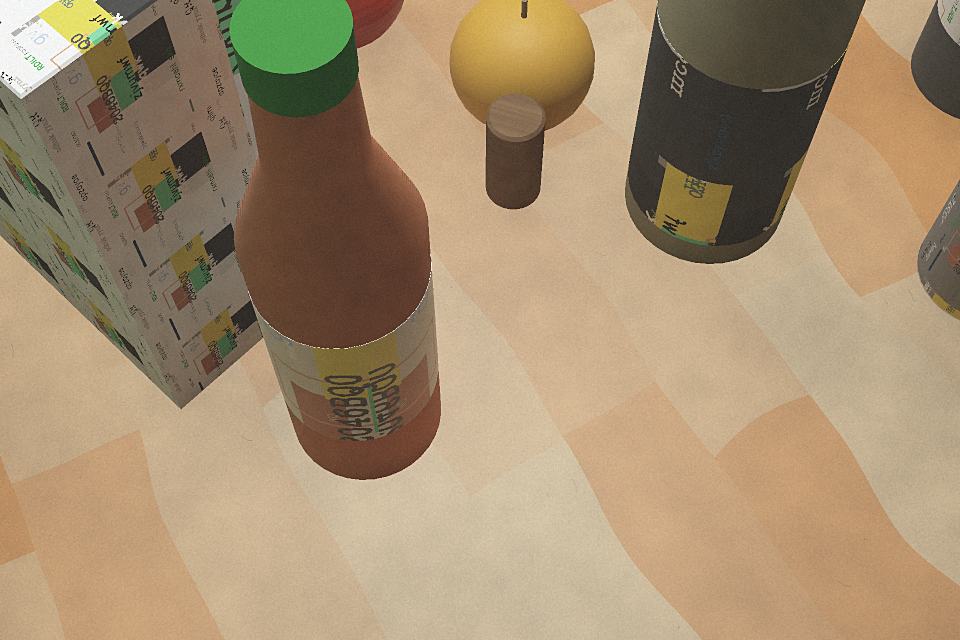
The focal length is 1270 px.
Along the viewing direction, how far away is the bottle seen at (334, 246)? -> about 36.0cm
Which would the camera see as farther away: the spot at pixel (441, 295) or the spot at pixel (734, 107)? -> the spot at pixel (441, 295)
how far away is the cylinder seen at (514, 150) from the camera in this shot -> about 51.7cm
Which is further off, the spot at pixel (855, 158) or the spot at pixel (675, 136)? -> the spot at pixel (855, 158)
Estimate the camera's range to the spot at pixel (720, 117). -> about 45.7cm
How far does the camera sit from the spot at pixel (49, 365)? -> about 52.2cm
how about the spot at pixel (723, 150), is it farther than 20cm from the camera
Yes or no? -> yes
